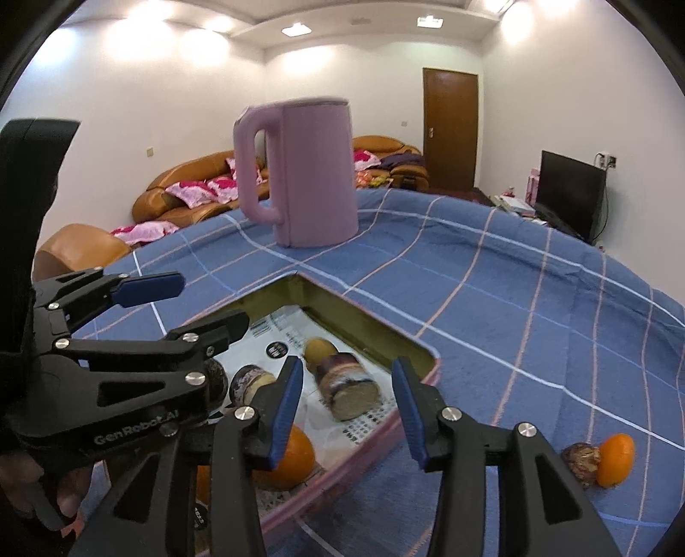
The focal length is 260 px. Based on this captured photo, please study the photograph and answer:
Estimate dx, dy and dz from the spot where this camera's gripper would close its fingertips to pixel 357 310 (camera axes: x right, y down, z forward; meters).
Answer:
(0.007, -0.025, 0.055)

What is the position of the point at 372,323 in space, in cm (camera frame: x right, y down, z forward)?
(1.8, 2.0, 17.9)

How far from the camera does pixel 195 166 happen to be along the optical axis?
2.213 metres

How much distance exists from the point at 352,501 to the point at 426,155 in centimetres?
438.3

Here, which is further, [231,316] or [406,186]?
[406,186]

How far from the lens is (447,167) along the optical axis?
3.646 m

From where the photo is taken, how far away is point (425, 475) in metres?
0.123

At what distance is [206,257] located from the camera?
35.3 centimetres

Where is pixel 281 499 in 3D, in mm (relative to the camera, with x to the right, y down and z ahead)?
(-36, 116, 112)

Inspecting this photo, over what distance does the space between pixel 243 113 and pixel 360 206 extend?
258 mm

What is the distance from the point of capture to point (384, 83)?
305.8cm

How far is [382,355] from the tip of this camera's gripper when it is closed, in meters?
0.068

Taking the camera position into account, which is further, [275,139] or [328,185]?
[328,185]

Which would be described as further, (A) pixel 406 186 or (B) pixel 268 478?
(A) pixel 406 186

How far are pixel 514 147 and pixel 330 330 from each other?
3157 millimetres

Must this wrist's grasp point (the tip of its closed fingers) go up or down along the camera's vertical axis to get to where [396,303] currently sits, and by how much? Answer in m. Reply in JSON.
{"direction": "up", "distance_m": 0.028}

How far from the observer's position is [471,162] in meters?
3.507

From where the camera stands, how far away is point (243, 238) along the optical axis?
0.403m

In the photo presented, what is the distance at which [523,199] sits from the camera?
2.077 m

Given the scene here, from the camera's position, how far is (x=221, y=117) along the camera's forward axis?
265.5 cm

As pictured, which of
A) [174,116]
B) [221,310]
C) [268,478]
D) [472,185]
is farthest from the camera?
[472,185]

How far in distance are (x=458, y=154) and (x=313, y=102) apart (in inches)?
165.71

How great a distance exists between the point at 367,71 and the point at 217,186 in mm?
2998

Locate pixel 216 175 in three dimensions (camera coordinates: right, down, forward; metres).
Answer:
(-1.476, -1.366, 2.533)

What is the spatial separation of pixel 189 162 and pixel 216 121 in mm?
951

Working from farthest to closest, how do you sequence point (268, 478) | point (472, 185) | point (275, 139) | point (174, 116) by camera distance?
point (472, 185) → point (174, 116) → point (275, 139) → point (268, 478)

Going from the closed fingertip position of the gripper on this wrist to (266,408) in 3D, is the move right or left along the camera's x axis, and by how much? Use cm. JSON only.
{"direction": "left", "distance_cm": 2.8}
